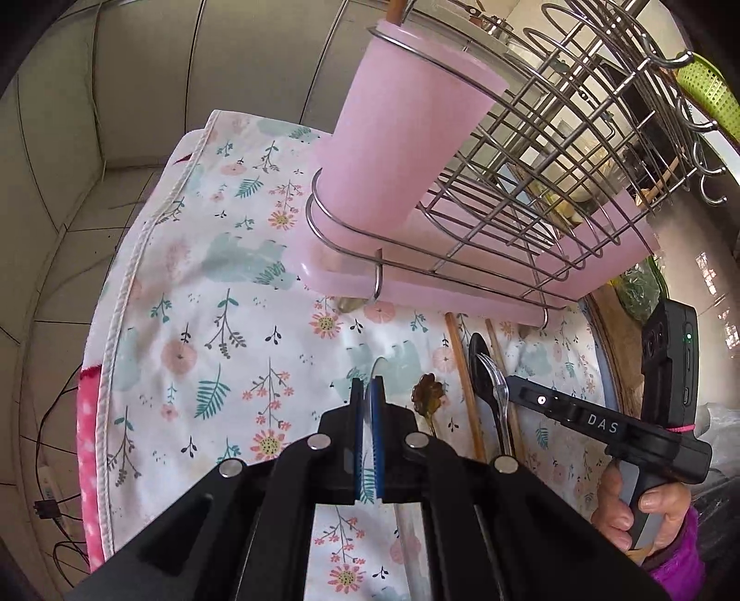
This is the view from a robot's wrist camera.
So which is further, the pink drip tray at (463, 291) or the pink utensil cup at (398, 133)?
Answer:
the pink drip tray
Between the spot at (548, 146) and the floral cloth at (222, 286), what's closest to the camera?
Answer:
the floral cloth at (222, 286)
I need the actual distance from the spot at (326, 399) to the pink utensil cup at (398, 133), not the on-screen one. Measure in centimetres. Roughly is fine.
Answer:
roughly 15 cm
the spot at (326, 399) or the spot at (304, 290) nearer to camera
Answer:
the spot at (326, 399)
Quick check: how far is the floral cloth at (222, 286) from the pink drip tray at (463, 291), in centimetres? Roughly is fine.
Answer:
roughly 17 cm
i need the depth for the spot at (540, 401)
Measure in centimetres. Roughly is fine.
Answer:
roughly 17 cm
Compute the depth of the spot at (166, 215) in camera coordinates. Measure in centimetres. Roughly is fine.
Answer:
roughly 16 cm
